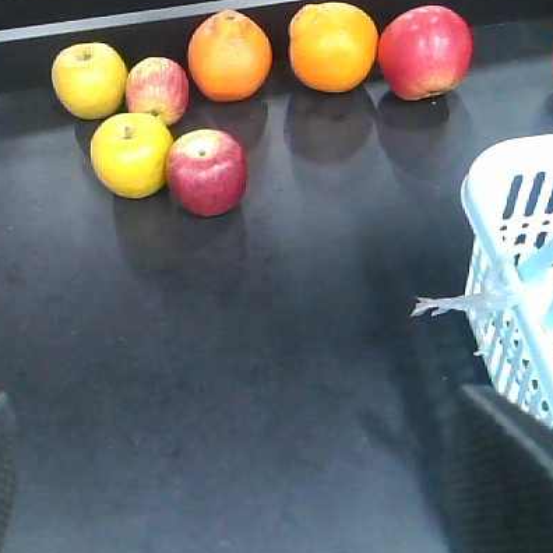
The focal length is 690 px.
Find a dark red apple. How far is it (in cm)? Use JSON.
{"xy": [425, 48], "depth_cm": 67.0}
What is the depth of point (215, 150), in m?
0.616
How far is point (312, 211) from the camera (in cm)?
64.7
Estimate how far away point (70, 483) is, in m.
0.498
